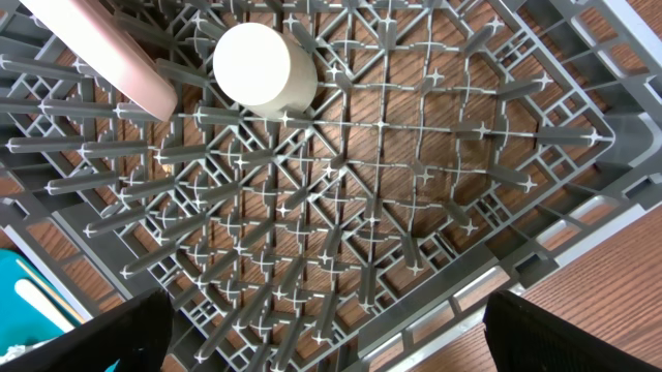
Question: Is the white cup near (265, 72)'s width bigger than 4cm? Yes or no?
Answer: yes

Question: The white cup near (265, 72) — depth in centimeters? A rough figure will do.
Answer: 24cm

